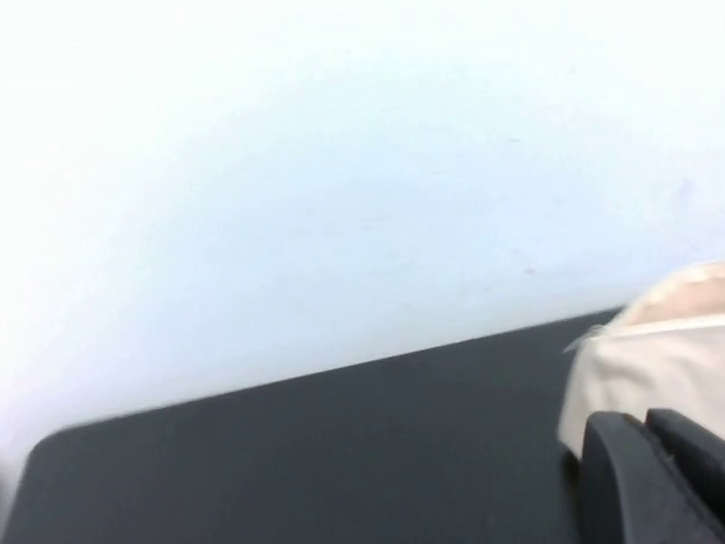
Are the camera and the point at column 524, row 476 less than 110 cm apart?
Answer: yes
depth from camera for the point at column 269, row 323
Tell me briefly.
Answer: About 59.5 cm from the camera.
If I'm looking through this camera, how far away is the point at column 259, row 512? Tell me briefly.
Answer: 46.1 cm from the camera.
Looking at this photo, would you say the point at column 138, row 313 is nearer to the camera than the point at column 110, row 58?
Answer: no
